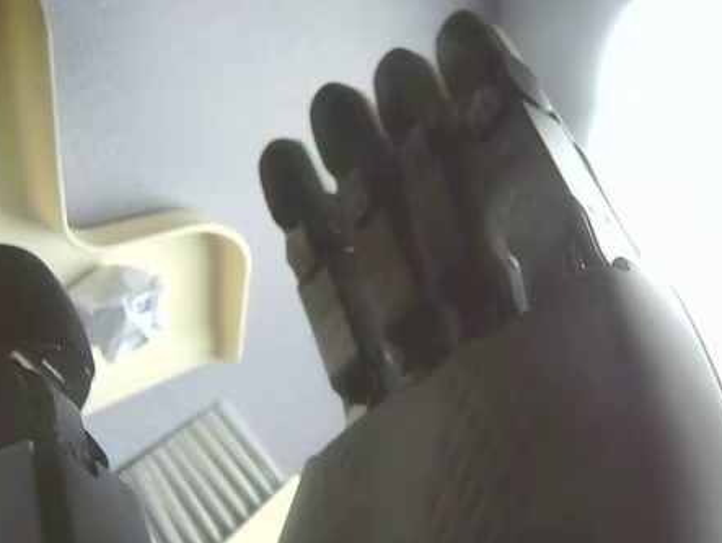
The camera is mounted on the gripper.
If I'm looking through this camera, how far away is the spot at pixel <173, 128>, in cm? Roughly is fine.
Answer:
~22 cm
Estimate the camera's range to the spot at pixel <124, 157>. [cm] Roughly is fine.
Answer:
~21 cm
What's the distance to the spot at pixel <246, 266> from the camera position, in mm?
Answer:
~267 mm
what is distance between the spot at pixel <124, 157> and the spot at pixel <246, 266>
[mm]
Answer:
~78 mm
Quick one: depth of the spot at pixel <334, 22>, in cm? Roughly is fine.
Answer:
~24 cm
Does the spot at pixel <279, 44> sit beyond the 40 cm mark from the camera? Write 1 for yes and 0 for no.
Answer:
0
